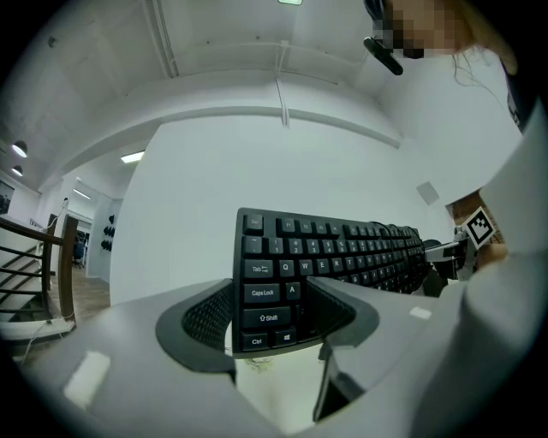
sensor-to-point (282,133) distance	77 cm.
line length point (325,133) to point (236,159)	70 cm.
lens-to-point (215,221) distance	56 cm.
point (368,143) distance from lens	87 cm.
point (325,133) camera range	83 cm.
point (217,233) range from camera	54 cm.
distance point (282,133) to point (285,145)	12 cm.
